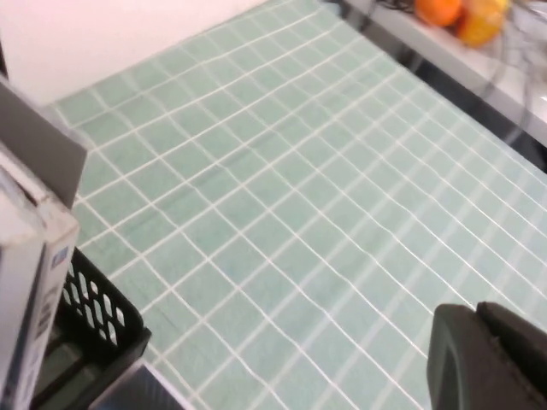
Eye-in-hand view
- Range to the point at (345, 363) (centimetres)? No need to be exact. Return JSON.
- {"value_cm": 52}
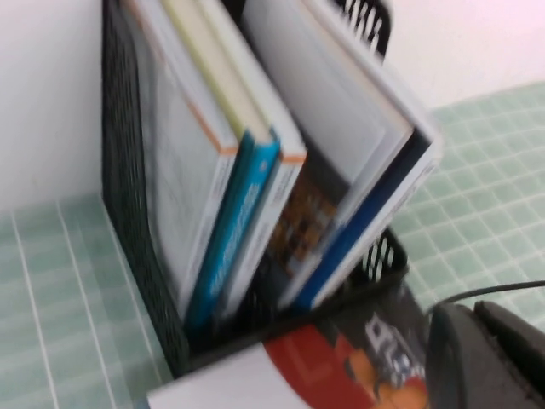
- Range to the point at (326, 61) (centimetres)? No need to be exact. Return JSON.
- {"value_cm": 40}
